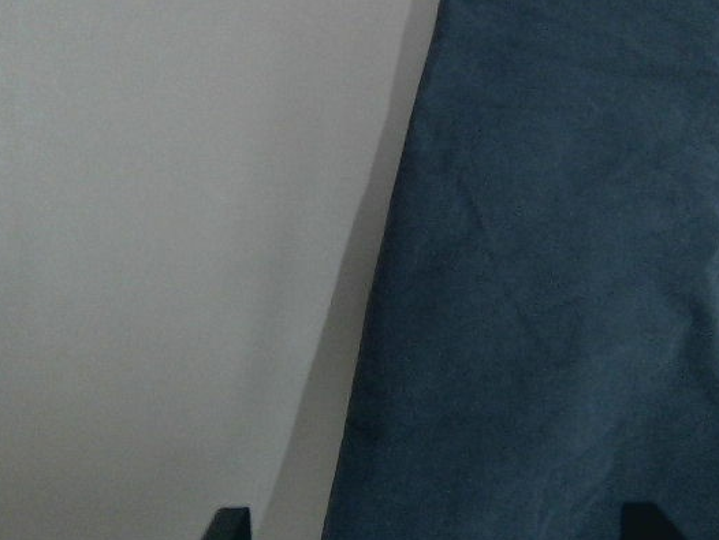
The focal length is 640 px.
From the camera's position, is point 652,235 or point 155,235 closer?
point 155,235

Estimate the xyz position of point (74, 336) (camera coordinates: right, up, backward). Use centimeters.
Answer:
(-9.6, -2.3, -21.8)

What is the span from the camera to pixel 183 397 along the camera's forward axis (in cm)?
22.9

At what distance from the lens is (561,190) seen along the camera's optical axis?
293mm

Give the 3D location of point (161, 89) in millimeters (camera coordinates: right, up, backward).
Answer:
(-72, 66, -237)

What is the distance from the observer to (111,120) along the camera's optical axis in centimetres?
22.9

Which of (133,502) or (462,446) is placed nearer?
(133,502)

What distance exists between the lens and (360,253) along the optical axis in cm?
26.0

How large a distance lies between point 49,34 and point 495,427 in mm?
223

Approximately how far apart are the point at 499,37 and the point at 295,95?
4.07 inches

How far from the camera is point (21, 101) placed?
219 millimetres

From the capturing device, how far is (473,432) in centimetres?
26.2

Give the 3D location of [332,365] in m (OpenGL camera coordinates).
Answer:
(-0.011, -0.038, -0.252)

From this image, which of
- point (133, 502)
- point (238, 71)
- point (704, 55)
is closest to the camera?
point (133, 502)

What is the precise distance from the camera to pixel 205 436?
0.230 meters

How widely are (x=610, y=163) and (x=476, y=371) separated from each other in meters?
0.126

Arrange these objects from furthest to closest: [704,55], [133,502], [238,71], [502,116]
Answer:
[704,55]
[502,116]
[238,71]
[133,502]

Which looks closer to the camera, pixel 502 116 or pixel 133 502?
pixel 133 502

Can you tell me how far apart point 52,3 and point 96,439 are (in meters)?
0.150

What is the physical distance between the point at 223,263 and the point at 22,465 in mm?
93

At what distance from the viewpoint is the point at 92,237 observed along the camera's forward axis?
224 mm

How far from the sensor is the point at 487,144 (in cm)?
28.0

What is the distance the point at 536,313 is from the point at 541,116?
0.092 metres
